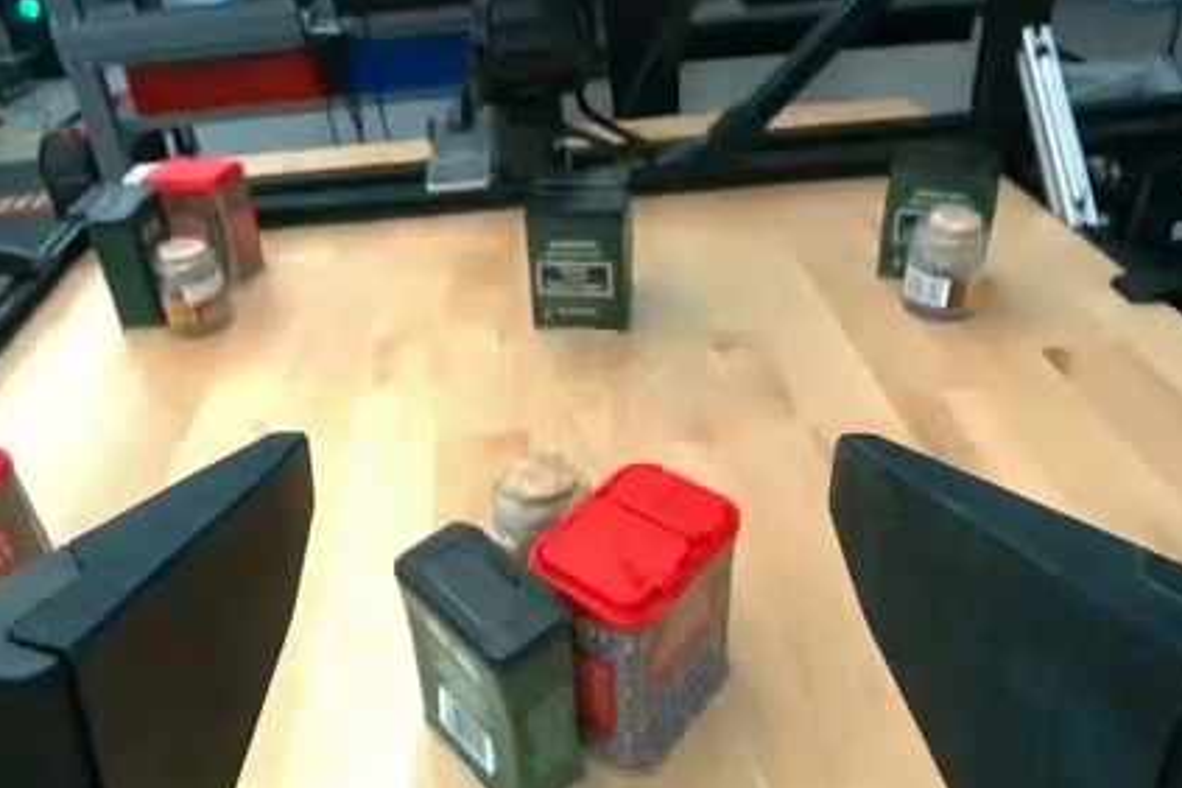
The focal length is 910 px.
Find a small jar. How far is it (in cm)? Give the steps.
Location: (945, 258)
Endpoints: (934, 316), (956, 204)
Size in pixels = √((956 − 934)² + (316 − 204)²) = 114 px
Physical size ≈ 6.5 cm
Distance from the camera = focal length × physical size / size in pixels = 910 × 6.5 / 114 = 51.9 cm
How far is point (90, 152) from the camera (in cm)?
250.5
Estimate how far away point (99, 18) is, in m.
2.338
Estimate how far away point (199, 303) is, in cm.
58.3
